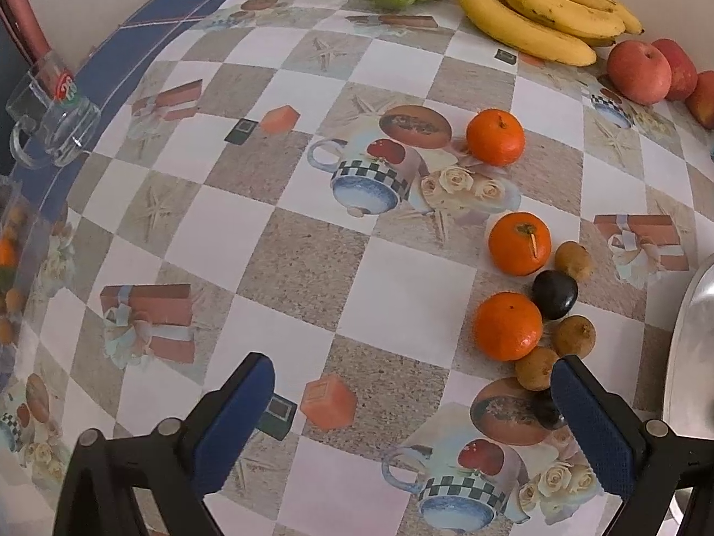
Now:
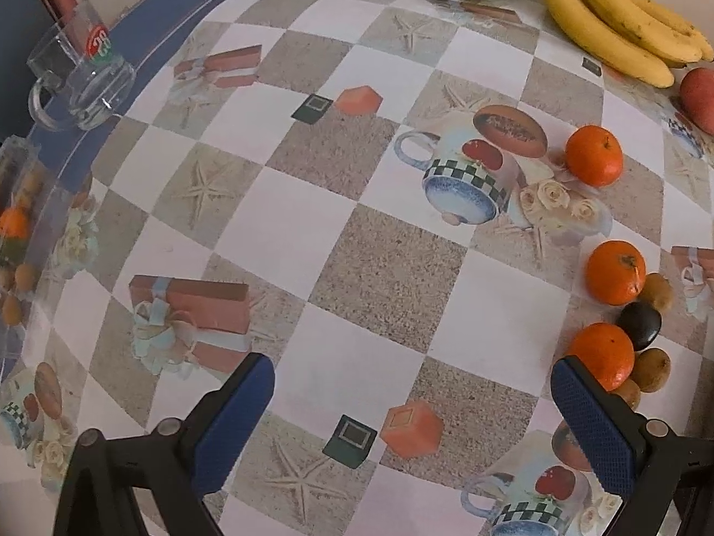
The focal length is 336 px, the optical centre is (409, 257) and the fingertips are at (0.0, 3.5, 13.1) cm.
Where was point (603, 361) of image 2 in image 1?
[500, 327]
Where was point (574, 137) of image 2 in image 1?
[473, 122]
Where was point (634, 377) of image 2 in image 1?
[551, 346]
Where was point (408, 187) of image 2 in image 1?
[318, 188]
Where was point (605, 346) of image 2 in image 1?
[503, 312]
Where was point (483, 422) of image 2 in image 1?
[394, 395]
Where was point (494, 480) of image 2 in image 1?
[412, 453]
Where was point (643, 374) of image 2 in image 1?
[561, 341]
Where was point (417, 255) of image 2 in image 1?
[325, 245]
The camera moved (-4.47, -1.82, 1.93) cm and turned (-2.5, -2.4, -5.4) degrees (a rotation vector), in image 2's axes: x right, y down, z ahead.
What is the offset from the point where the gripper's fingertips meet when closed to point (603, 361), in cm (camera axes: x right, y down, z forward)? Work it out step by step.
In image 1: (500, 327)
Lens distortion: too large to triangulate
Estimated depth ≈ 13.7 cm
Right of the camera ≈ 9.3 cm
Down from the camera ≈ 5.0 cm
From the fingertips = (right, down, depth) − fingertips = (9.3, 5.0, 13.7) − (0.0, 3.5, 13.1) = (9.3, 1.5, 0.6) cm
Would the fingertips close on that exact spot? no
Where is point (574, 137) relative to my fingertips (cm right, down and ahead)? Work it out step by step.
In image 1: (473, 122)
Lens distortion: too large to triangulate
Estimated depth ≈ 17.9 cm
Right of the camera ≈ 10.2 cm
Down from the camera ≈ -7.4 cm
From the fingertips = (right, down, depth) − fingertips = (10.2, -7.4, 17.9) − (0.0, 3.5, 13.1) = (10.2, -10.9, 4.8) cm
Would the fingertips close on that exact spot? no
